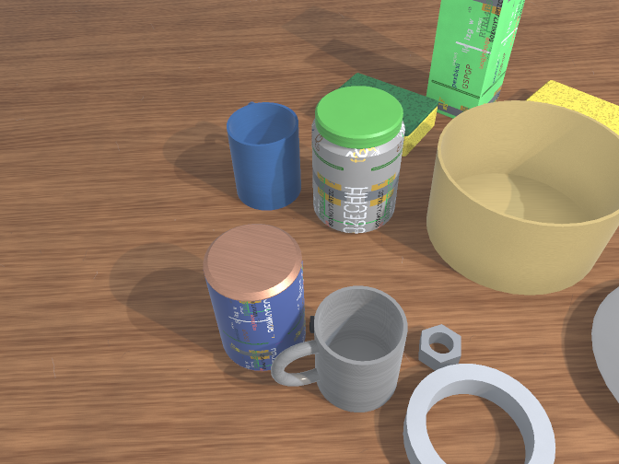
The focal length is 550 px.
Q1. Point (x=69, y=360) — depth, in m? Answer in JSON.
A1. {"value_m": 0.477}

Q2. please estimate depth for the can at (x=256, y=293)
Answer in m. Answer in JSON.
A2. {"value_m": 0.387}

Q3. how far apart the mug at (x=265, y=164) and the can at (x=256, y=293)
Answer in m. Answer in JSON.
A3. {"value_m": 0.194}

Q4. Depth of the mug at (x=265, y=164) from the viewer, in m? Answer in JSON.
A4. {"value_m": 0.547}

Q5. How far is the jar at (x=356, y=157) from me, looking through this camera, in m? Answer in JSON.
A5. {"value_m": 0.489}

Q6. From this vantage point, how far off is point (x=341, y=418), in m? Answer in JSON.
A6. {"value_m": 0.439}

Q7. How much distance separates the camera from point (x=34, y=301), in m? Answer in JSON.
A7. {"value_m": 0.520}

